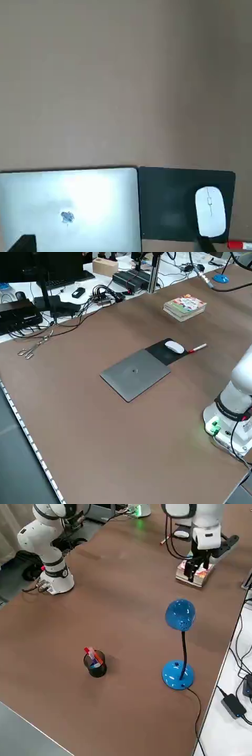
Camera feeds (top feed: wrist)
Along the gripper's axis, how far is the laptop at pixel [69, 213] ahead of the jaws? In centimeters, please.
40.2 cm

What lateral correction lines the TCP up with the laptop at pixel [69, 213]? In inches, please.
left 5.2 in

